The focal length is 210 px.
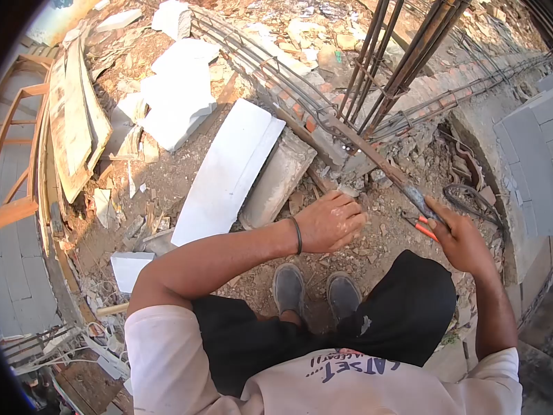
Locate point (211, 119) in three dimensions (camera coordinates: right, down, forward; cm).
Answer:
(-27.0, -35.5, 78.5)

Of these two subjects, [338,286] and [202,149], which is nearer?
[338,286]

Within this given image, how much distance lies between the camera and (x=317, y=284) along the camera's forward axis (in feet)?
2.178

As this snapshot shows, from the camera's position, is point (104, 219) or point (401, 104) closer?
point (401, 104)

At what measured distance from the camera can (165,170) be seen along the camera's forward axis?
2.605 ft

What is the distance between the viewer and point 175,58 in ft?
2.236

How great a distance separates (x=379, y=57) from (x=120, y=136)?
1.000m

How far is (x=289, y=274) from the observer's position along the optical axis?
0.625 meters

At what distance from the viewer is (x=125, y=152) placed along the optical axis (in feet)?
2.512

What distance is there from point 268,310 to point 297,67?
834mm

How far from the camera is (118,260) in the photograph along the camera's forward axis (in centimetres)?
80.0

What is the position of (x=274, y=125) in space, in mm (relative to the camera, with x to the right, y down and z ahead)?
(-12, -289, 712)

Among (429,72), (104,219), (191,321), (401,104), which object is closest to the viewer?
(191,321)

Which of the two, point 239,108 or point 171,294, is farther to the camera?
point 239,108

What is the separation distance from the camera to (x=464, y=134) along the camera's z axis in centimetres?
60.2

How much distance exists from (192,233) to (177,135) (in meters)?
0.367

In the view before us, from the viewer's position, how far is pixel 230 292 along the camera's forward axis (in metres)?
0.727

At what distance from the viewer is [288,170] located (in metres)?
0.725

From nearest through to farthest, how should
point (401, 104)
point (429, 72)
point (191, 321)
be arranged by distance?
point (191, 321), point (401, 104), point (429, 72)

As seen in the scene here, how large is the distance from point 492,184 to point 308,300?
0.924 m

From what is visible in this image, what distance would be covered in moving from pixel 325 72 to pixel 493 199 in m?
0.881

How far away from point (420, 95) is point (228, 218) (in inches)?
32.68

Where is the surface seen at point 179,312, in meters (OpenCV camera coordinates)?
(-0.118, 0.121, 0.210)
